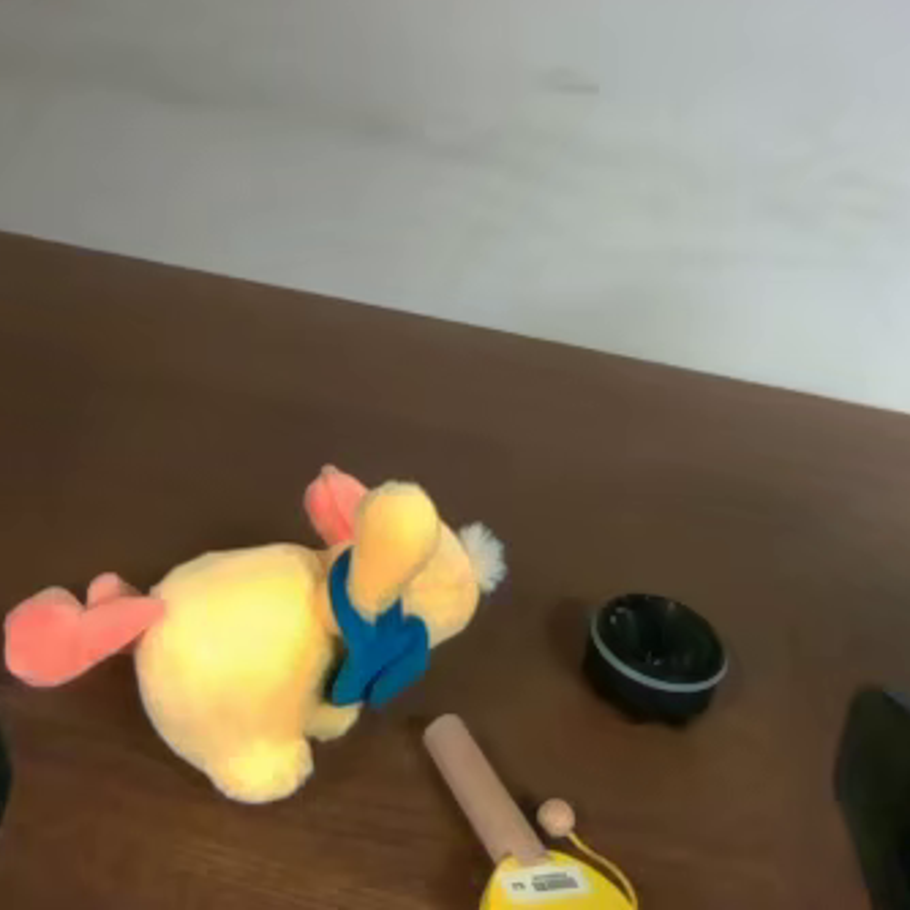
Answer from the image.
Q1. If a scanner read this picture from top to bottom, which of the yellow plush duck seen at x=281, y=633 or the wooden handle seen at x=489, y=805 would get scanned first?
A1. The yellow plush duck.

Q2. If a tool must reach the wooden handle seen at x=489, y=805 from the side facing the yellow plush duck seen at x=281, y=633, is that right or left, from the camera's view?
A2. Left.

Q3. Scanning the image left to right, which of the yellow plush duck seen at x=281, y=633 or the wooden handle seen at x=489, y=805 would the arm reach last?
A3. The wooden handle.

